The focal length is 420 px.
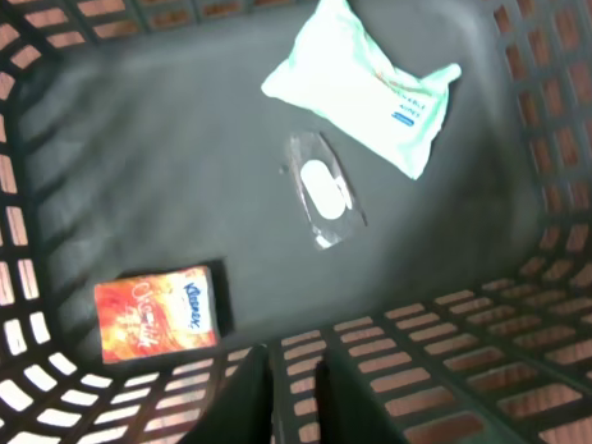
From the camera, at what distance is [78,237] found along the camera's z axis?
0.29m

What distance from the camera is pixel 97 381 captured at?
273 millimetres

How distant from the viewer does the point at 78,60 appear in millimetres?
291

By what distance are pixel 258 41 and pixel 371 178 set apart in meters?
0.13

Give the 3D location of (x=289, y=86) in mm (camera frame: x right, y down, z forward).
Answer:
(-5, -97, 296)

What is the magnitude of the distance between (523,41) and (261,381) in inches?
11.67

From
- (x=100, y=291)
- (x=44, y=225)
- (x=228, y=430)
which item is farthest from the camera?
(x=44, y=225)

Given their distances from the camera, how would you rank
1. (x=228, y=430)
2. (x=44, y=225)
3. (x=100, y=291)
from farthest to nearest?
(x=44, y=225) → (x=100, y=291) → (x=228, y=430)

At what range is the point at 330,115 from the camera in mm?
296

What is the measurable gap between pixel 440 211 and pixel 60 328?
28.3 centimetres

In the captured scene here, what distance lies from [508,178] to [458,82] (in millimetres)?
82

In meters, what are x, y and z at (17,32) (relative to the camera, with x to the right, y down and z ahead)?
(-0.182, -0.124, 0.266)

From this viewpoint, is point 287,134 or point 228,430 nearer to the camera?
point 228,430

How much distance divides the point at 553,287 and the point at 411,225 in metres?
0.10

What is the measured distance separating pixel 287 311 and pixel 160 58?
204mm

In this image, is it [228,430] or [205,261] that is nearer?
[228,430]

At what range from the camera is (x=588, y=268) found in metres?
0.27

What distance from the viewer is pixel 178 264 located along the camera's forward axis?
29.6 centimetres

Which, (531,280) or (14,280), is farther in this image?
(531,280)

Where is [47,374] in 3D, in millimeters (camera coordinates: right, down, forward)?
(-157, 96, 259)

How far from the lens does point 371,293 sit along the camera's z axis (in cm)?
30.1

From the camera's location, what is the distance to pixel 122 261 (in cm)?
29.3

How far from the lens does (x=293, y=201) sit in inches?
11.97
